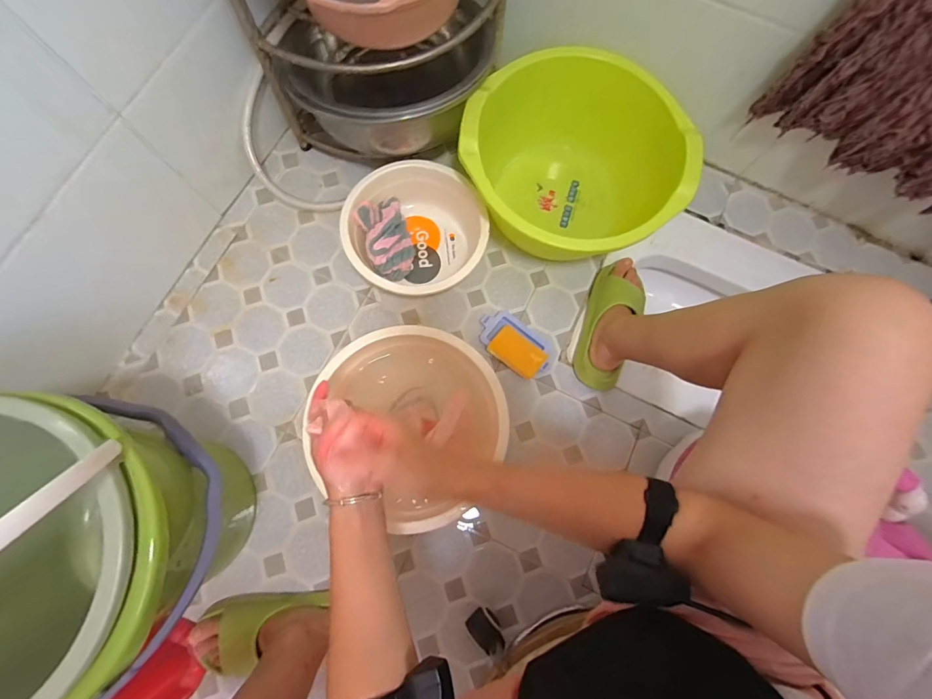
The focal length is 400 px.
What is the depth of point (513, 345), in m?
0.747
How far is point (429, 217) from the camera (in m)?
0.720
